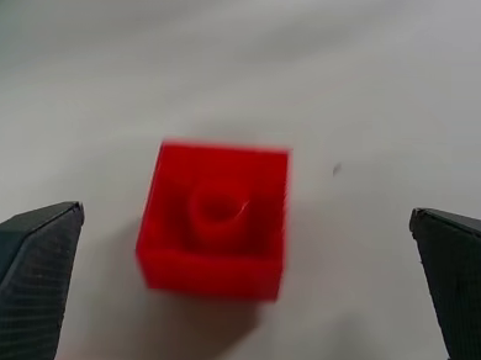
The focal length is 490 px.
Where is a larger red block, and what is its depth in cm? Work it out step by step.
Pixel: (215, 220)
Opposite edges: (207, 295), (218, 144)
Size in the image = sqrt((218 - 207)**2 + (295 - 144)**2) = 151 px
Real size ~ 3.8 cm
Distance from the camera = focal length * real size / size in the image = 490 * 3.8 / 151 = 12.3 cm
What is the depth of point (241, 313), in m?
0.123
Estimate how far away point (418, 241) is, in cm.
9.8
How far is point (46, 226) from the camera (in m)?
0.081
